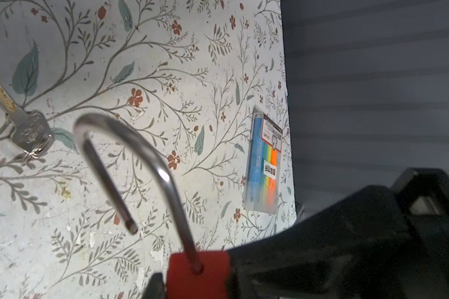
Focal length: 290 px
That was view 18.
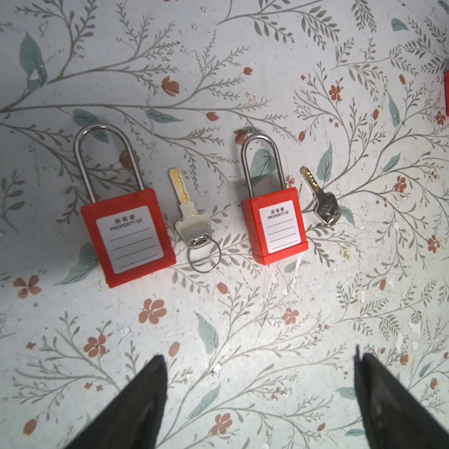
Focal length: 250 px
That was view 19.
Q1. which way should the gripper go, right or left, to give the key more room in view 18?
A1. Right.

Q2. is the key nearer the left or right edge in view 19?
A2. Right.

